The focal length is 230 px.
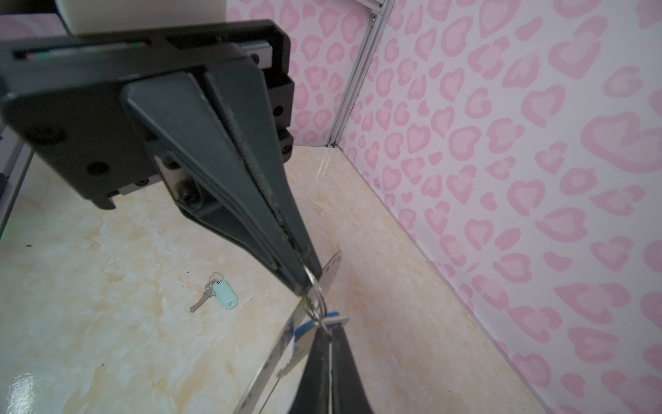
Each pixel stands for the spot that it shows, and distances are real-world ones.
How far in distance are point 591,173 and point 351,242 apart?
422 mm

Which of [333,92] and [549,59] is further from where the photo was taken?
[333,92]

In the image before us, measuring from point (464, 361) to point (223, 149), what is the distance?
52.8 centimetres

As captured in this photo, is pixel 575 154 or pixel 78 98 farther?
pixel 575 154

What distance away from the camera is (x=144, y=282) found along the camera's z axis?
1.074ft

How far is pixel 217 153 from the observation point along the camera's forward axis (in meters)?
0.073

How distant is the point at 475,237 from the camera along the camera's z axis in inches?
20.47

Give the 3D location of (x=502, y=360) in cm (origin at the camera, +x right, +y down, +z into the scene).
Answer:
(34.3, 27.9, 45.4)

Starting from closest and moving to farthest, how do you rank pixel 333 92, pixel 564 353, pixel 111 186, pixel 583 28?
pixel 111 186
pixel 583 28
pixel 564 353
pixel 333 92

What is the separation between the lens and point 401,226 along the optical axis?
2.177ft

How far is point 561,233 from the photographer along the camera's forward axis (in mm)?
406

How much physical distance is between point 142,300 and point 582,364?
0.707 m

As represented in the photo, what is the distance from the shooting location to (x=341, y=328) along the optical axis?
0.093 m

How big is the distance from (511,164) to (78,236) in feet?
2.450

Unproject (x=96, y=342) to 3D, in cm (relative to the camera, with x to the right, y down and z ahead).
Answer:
(-27.0, 14.5, 26.9)

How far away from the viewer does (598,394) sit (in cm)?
38.5

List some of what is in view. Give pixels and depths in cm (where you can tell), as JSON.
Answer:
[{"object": "blue tag", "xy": [334, 314]}, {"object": "mint-tagged key", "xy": [218, 293], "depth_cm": 35.1}]

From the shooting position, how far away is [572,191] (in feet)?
1.287
